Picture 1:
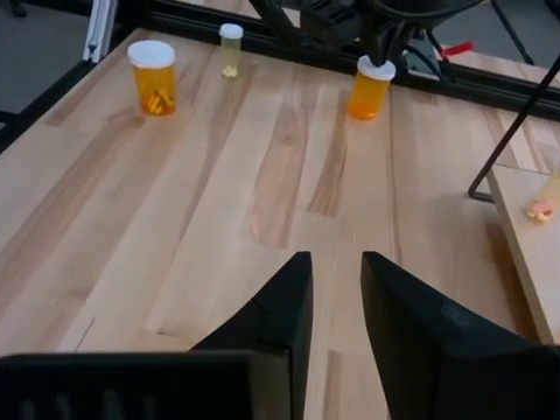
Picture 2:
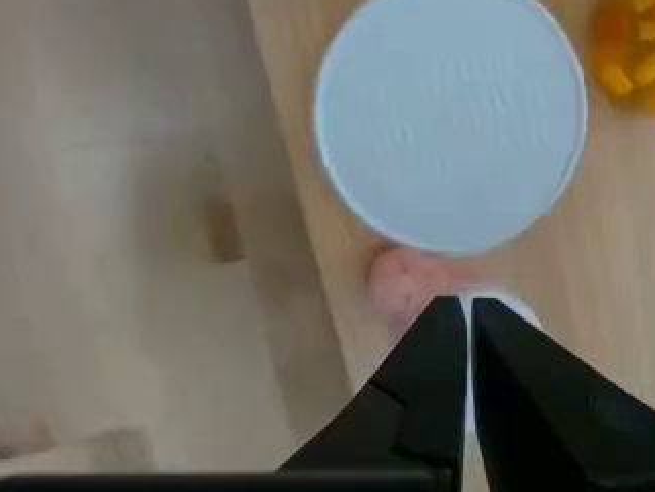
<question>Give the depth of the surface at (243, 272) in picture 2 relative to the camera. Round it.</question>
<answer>About 22 centimeters</answer>
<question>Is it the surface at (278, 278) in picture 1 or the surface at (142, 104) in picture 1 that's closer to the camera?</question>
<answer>The surface at (278, 278) in picture 1</answer>
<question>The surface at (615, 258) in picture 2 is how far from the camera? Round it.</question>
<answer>About 18 centimeters</answer>
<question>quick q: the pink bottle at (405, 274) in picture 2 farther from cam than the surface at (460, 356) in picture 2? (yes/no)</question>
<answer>Yes</answer>
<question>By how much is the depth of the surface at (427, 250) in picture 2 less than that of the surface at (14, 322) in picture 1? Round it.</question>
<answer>16 centimeters</answer>
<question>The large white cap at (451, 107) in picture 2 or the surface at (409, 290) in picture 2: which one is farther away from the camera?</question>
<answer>The surface at (409, 290) in picture 2</answer>
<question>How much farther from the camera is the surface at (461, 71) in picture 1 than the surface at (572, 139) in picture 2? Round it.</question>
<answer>45 centimeters</answer>
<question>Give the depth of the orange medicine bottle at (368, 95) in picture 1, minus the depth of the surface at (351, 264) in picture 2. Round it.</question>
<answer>28 centimeters</answer>
